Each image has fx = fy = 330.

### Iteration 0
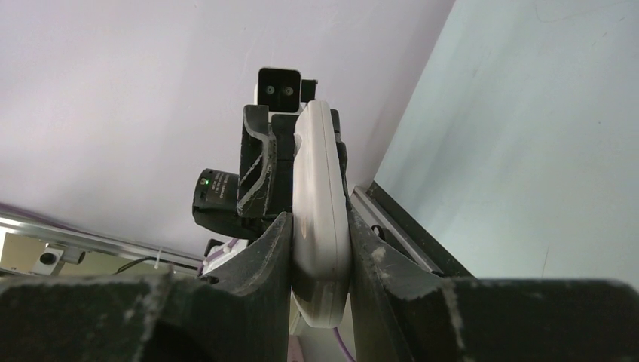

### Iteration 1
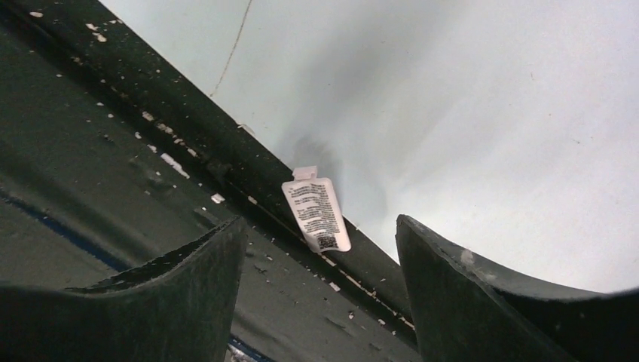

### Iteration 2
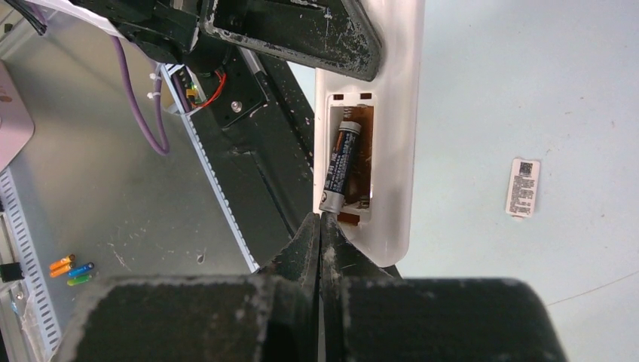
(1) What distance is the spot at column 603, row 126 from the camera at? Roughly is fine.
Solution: about 30 cm
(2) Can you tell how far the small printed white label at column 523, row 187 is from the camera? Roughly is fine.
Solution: about 31 cm
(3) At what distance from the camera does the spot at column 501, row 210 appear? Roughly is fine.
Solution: about 32 cm
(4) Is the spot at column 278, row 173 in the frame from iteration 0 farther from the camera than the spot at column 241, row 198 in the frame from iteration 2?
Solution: no
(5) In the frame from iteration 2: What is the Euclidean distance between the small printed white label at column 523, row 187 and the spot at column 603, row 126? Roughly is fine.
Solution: about 9 cm
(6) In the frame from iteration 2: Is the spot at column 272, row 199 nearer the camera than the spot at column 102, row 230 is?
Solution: yes
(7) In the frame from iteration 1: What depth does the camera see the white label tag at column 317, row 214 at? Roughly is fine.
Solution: about 16 cm
